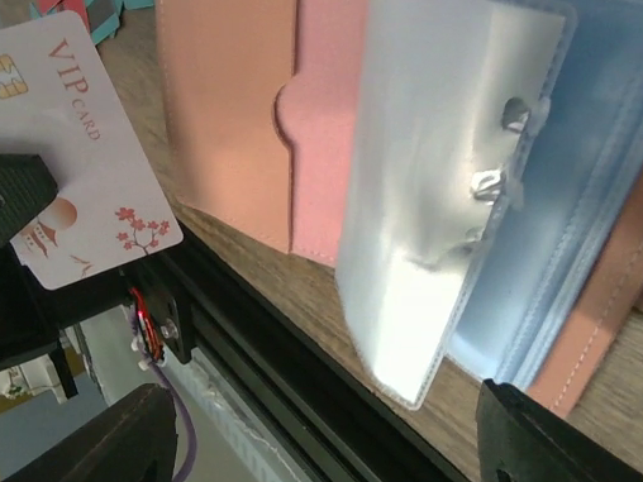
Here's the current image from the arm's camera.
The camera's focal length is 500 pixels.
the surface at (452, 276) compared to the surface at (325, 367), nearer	surface at (452, 276)
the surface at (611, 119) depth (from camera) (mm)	87
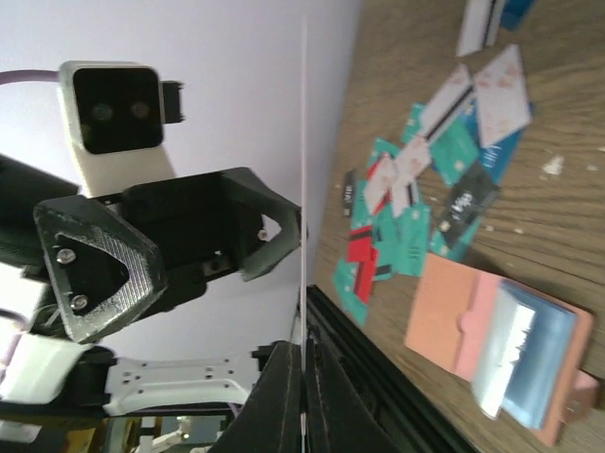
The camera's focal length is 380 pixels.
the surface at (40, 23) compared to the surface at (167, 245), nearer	surface at (167, 245)
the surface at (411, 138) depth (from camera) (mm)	508
